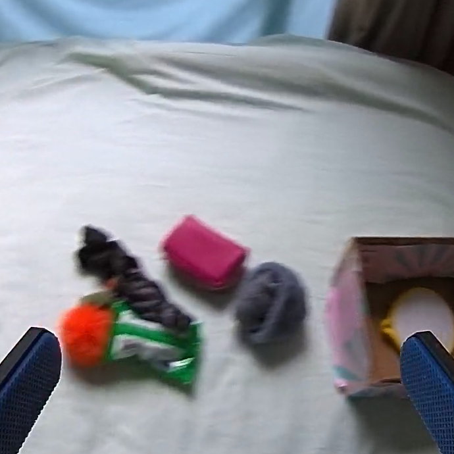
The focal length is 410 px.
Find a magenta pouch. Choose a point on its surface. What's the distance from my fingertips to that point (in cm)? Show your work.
Where the fingertips would meet: at (232, 333), depth ~ 13.1 cm
Magenta pouch: at (205, 253), depth ~ 51.0 cm
Ahead = object depth - fingertip depth = 51.0 - 13.1 = 37.9 cm
Right of the fingertips ~ -3.4 cm
Down from the fingertips ~ -0.2 cm
Straight-line distance = sqrt(ahead**2 + right**2 + down**2) = sqrt(37.9**2 + (-3.4)**2 + (-0.2)**2) = 38.1 cm
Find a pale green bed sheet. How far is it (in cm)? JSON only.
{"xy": [166, 130], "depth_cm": 67.8}
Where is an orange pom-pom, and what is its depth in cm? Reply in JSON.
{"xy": [86, 335], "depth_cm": 42.3}
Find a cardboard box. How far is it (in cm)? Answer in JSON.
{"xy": [347, 325], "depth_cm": 43.9}
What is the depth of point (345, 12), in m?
0.805
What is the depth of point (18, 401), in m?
0.082
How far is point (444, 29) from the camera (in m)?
0.817
